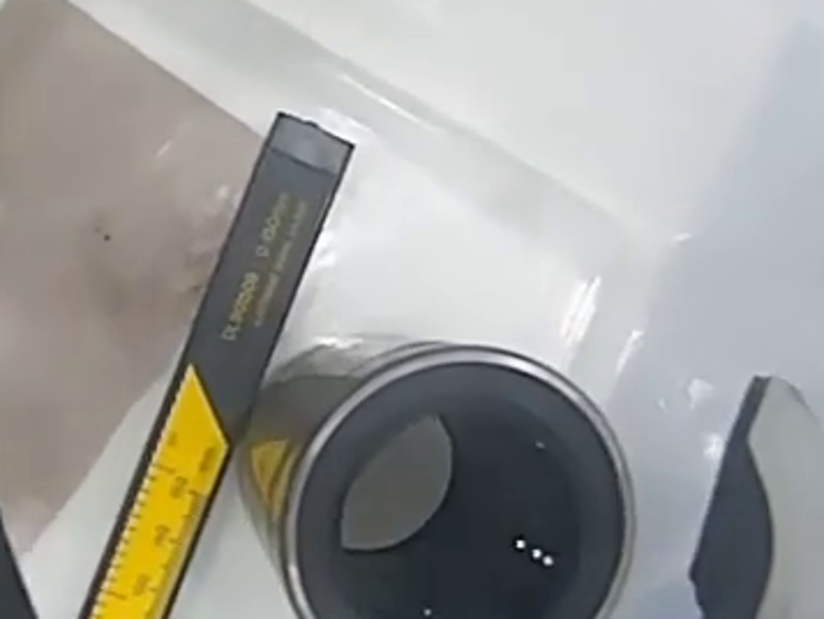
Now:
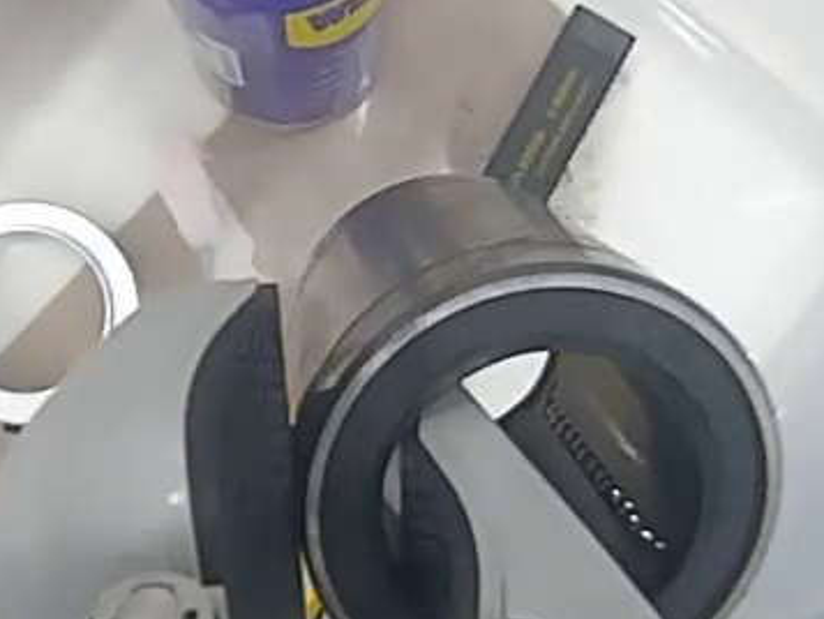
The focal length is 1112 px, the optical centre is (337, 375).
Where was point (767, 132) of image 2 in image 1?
[477, 200]
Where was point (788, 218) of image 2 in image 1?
[518, 297]
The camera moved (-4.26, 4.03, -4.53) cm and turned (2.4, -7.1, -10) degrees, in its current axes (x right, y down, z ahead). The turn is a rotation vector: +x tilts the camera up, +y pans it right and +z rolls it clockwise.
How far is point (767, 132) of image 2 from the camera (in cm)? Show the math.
Same point in image 1: (477, 200)
Lens distortion: small
With the camera's turn undone = (477, 200) rotated by (-2.4, 7.1, 10) degrees = (643, 283)
Disparity in y = 283 − 132 = 151 px
Pixels from centre = 283 − 375 = -92 px
Depth = (focal length × move down − pixels from centre × move ahead) ÷ disparity = (1112 × 4.03 − (-92) × (-4.53)) ÷ 151 = (4481.36 − 416.76) ÷ 151 = 4064.6 ÷ 151 = 26.9 cm
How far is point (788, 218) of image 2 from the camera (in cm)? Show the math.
Same point in image 1: (518, 297)
Lens distortion: small
With the camera's turn undone = (518, 297) rotated by (-2.4, 7.1, 10) degrees = (669, 388)
Disparity in y = 388 − 218 = 170 px
Pixels from centre = 388 − 375 = 13 px
Depth = (focal length × move down − pixels from centre × move ahead) ÷ disparity = (1112 × 4.03 − 13 × (-4.53)) ÷ 170 = (4481.36 − (-58.89)) ÷ 170 = 4540.25 ÷ 170 = 26.7 cm
